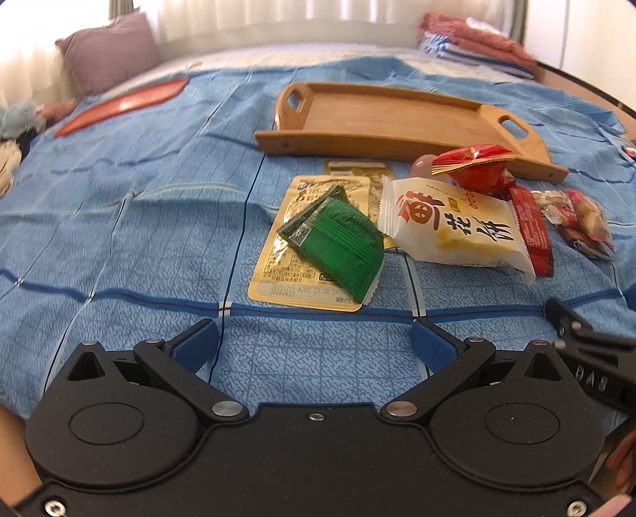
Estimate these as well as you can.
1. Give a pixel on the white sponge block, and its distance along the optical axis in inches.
Not in frame
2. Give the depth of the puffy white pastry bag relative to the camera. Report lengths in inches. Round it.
Around 6 in
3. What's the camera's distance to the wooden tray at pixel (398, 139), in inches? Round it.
Around 11 in
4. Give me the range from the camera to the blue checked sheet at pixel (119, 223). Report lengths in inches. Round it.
Around 8 in
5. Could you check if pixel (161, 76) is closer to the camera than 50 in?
Yes
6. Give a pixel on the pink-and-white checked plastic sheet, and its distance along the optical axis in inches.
No pink-and-white checked plastic sheet in view
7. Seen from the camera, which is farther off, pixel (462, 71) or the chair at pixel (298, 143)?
Not in this picture
